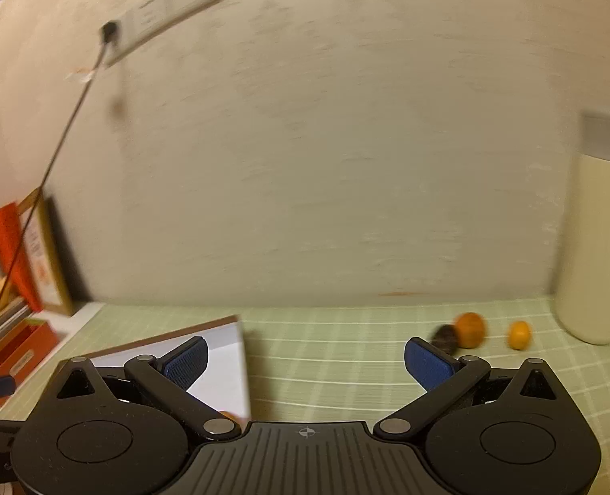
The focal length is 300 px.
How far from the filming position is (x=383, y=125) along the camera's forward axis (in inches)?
13.53

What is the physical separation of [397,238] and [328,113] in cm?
18.9

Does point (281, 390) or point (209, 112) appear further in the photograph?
point (209, 112)

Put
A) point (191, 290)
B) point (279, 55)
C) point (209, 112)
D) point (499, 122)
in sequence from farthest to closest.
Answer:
point (191, 290) → point (209, 112) → point (279, 55) → point (499, 122)

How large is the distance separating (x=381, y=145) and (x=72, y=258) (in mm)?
790

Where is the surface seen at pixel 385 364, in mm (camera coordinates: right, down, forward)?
(92, 132, 316)

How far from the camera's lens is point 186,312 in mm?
505

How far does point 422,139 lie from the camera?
33.7 cm

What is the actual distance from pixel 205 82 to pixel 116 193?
292mm

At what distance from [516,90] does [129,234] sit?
691mm

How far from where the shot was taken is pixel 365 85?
0.329 meters

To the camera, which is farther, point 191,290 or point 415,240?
point 191,290

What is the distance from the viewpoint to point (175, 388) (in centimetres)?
7.0

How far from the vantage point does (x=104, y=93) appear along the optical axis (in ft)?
1.379

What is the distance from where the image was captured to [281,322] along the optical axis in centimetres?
43.7

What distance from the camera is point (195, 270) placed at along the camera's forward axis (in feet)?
1.702

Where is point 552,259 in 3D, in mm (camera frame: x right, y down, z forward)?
(365, 11, 334)

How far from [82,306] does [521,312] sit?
3.175 feet

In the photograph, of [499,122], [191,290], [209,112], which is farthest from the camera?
[191,290]

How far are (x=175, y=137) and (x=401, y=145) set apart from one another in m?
0.334

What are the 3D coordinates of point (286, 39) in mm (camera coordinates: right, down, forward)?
(-24, -273, 325)

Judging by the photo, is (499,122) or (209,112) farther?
(209,112)

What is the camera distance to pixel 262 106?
373 millimetres
